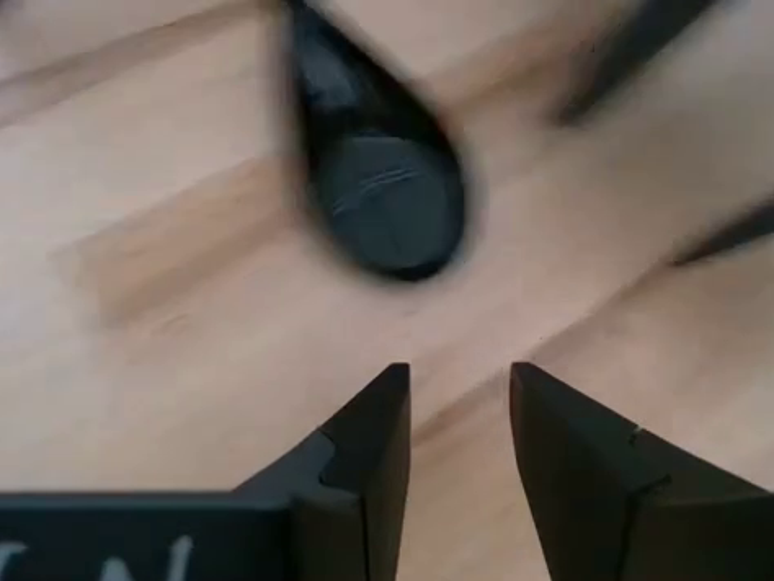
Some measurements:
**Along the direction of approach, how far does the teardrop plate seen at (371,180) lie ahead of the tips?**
0.064 m

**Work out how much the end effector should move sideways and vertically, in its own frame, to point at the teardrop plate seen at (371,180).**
left 0.024 m; up 0.035 m

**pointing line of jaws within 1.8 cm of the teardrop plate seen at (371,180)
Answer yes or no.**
no

